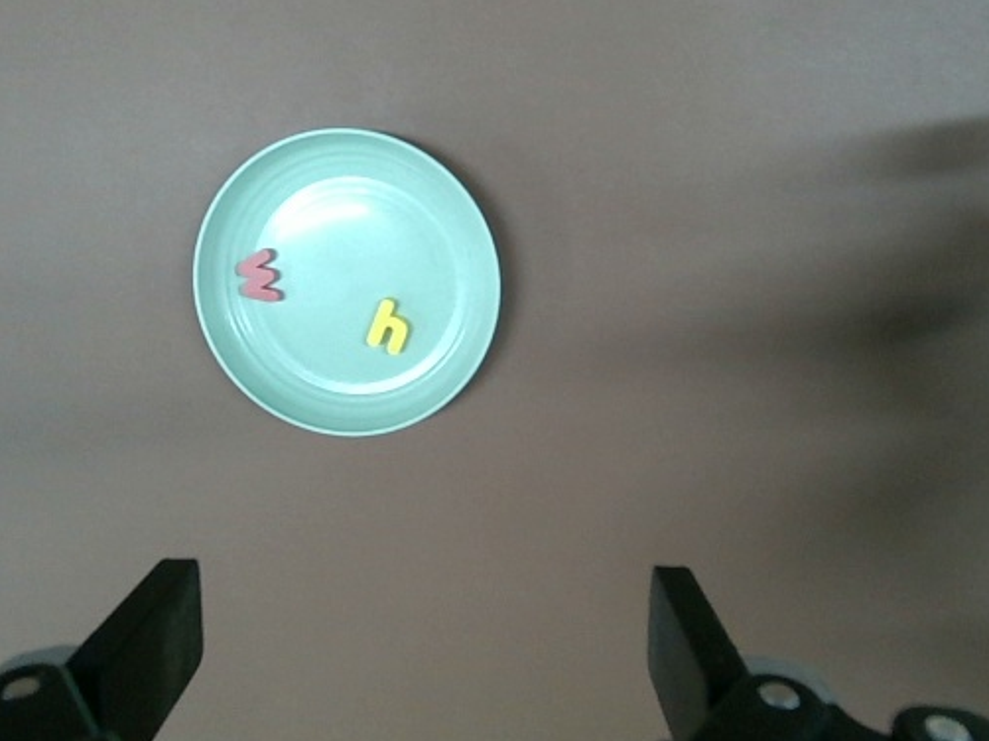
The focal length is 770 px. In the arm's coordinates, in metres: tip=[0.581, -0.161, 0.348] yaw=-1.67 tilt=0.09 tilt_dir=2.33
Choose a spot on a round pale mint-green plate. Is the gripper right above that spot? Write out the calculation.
Round pale mint-green plate: pixel (365, 223)
Where the gripper would land: (489, 332)
Error right in the image ≈ -0.081 m
Error up in the image ≈ 0.069 m
Image right, in the arm's axes = (cos(yaw), sin(yaw)) = (cos(-1.67), sin(-1.67)) = (-0.099, -0.995)
Image up, in the arm's axes = (-sin(yaw), cos(yaw)) = (0.995, -0.099)
Move = error right * image right + error up * image up = -0.081 * (-0.099, -0.995) + 0.069 * (0.995, -0.099) = (0.077, 0.074) m
Target = tip + move = (0.581, -0.161) + (0.077, 0.074) = (0.658, -0.087) m
Distance to move = sqrt(0.077^2 + 0.074^2) = 0.107 m
Lined up (within 0.02 m)? 0.107 >= 0.02, so no
